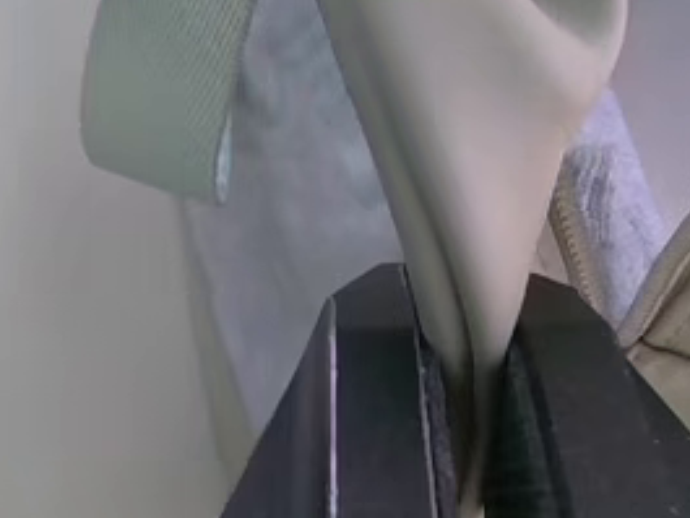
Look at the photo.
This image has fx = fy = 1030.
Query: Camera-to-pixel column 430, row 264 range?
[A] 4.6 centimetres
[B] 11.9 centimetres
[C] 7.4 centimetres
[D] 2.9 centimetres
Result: [C]
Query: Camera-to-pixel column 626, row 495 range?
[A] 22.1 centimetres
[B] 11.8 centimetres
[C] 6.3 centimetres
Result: [C]
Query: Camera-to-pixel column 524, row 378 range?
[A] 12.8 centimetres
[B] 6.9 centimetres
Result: [B]
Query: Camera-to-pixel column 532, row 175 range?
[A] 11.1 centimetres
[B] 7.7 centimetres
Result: [B]
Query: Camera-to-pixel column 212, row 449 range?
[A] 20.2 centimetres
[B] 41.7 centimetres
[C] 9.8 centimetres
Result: [A]
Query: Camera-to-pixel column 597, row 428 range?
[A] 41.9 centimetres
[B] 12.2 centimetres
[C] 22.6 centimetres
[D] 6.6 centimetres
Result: [D]
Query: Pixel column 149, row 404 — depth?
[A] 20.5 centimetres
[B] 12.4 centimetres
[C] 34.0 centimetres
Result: [A]
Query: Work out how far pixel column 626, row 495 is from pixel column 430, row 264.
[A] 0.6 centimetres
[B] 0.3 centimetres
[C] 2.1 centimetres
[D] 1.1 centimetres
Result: [C]
